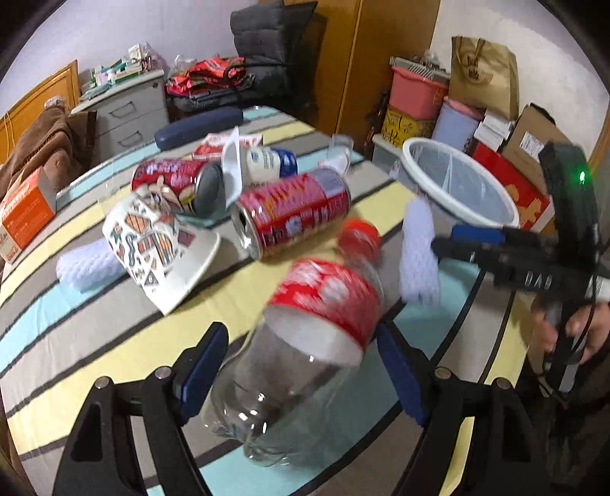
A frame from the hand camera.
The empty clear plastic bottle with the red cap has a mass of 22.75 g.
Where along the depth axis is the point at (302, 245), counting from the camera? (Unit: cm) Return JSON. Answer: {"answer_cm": 19.7}
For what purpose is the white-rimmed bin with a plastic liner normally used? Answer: Holding rubbish
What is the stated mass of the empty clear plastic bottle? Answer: 22.75 g
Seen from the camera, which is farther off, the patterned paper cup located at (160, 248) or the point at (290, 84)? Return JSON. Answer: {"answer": "point at (290, 84)"}
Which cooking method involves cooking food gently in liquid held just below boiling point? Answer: Simmering
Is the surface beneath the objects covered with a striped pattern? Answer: Yes, the surface has a striped pattern.
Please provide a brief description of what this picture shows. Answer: A black gripper is positioned over an empty plastic bottle on a striped surface, among cans, a patterned paper cup and other items in a cluttered room.
